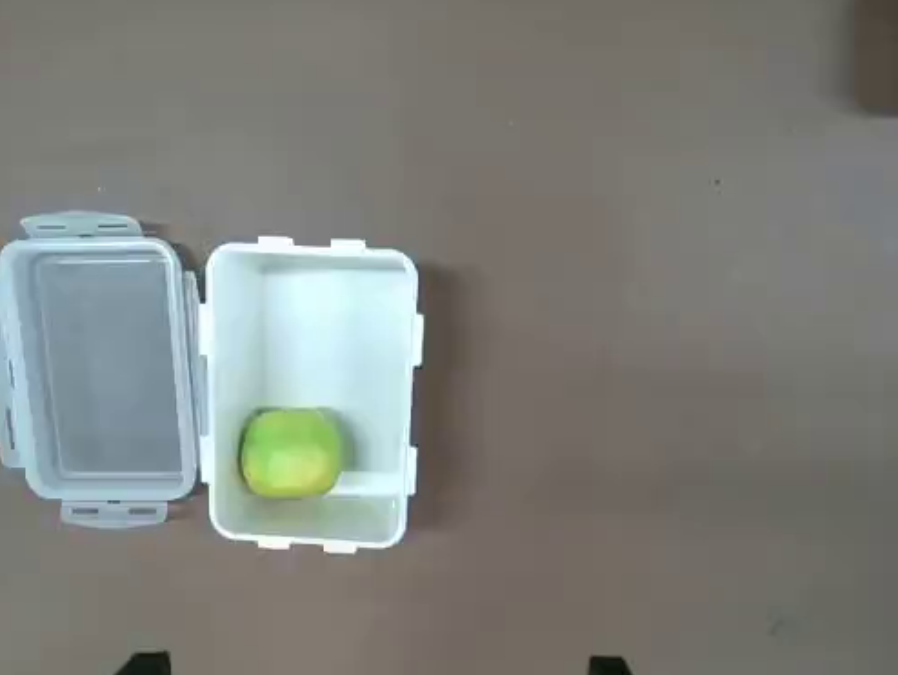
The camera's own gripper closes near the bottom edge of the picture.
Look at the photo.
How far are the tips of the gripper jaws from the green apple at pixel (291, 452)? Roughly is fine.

16 inches

